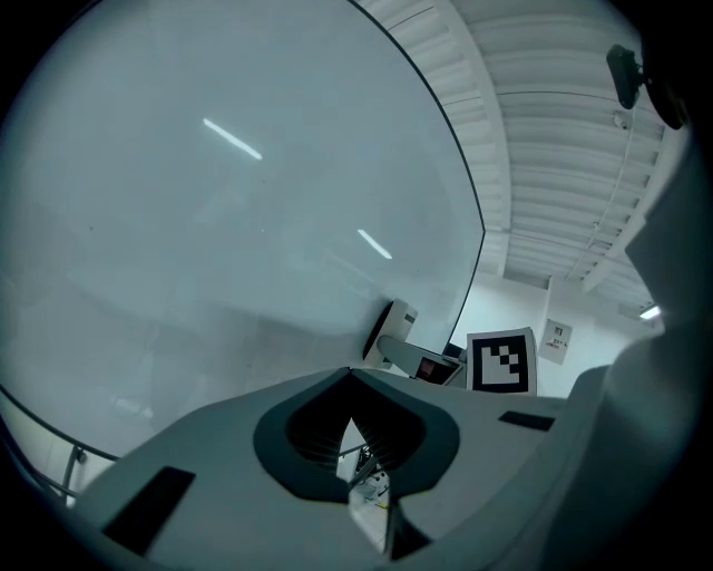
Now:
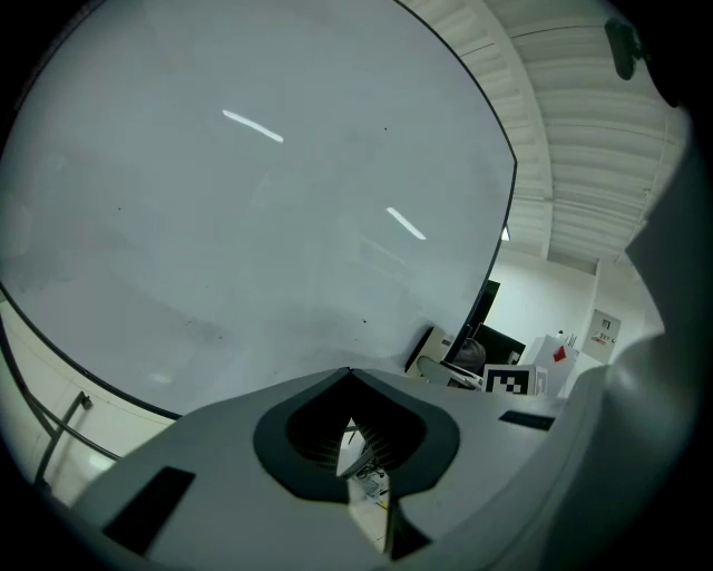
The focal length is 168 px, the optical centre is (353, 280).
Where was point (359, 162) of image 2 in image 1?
[405, 300]
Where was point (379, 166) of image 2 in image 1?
[413, 298]
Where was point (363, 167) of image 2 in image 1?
[406, 302]
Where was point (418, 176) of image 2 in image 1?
[428, 292]
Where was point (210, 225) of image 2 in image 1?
[337, 357]
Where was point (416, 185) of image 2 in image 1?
[426, 298]
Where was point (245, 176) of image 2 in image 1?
[358, 327]
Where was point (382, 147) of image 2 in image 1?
[416, 285]
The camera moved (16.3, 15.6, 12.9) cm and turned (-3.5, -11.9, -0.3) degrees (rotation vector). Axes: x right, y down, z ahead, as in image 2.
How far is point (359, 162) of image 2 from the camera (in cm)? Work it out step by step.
Match in image 1: (405, 300)
Lens distortion: too large to triangulate
Estimated depth ≈ 17.0 cm
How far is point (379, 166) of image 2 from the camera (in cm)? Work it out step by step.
Match in image 1: (413, 298)
Lens distortion: too large to triangulate
Estimated depth ≈ 18.2 cm
